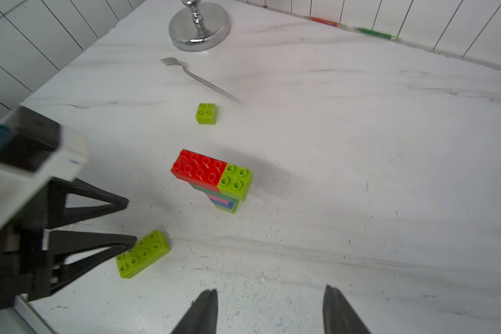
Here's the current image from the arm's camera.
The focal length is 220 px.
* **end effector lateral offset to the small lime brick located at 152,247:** Left by 6 inches
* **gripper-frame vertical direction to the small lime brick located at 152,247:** Down
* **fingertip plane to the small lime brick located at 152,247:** 7 inches
